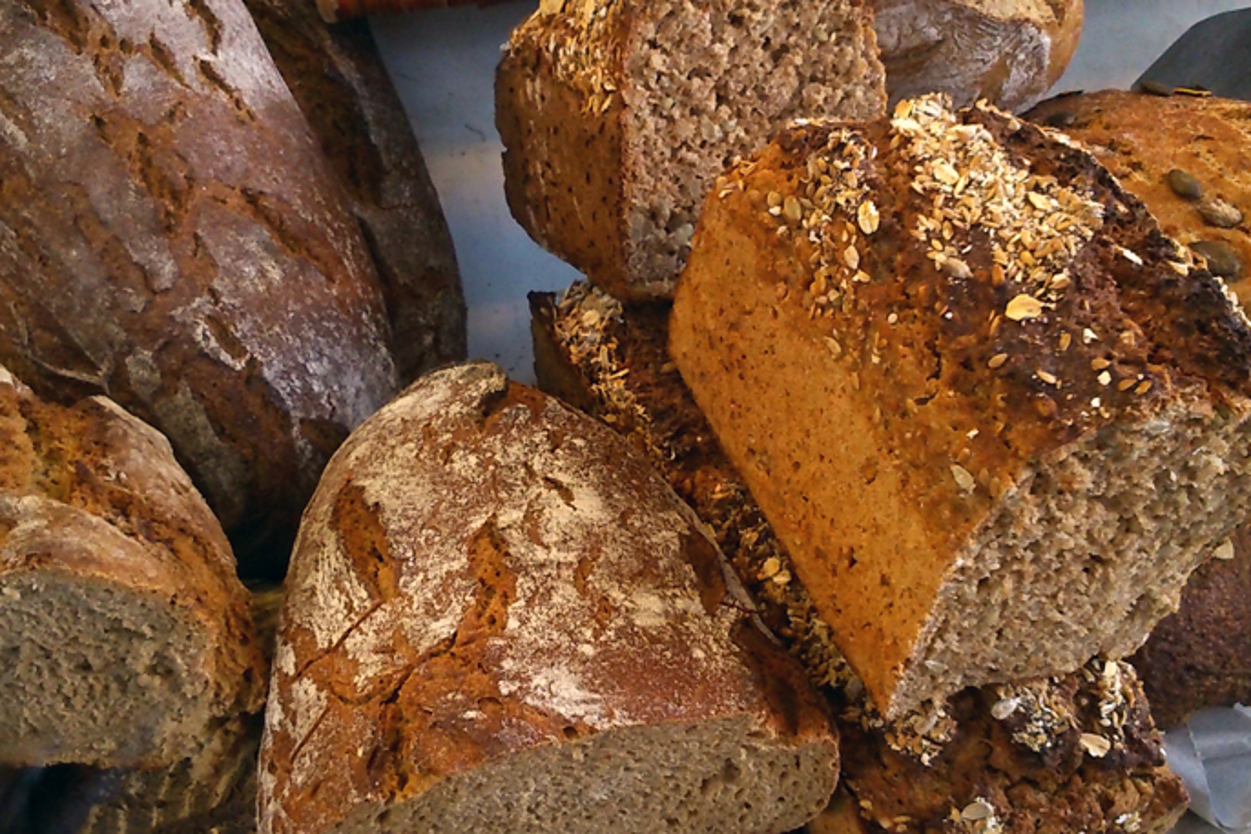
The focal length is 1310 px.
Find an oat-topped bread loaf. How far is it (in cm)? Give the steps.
Pixel: (974, 391)
Edge pixels: (726, 176), (1184, 573)
Size in the image = √((1184 − 726)² + (573 − 176)²) = 606 px
Actual size ≈ 15.0 cm
Distance = focal length × actual size ÷ size in the image = 1310 × 15.0 ÷ 606 = 32.4 cm
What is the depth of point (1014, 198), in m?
0.332
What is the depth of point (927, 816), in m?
0.358
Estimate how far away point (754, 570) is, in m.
0.397
